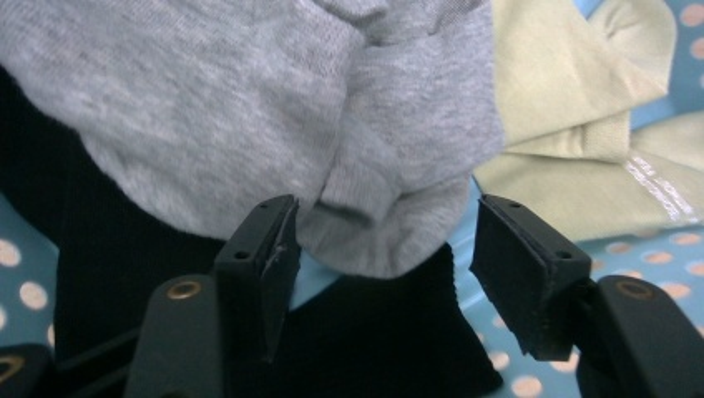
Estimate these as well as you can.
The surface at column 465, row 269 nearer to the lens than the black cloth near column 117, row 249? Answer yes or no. No
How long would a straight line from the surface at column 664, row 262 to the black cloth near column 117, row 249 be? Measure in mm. Approx. 193 mm
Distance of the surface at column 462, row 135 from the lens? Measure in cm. Approx. 13.0 cm
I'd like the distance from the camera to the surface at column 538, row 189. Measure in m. Approx. 0.157 m
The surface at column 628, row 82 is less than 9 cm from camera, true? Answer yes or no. No
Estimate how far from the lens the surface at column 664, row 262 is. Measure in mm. Approx. 132 mm
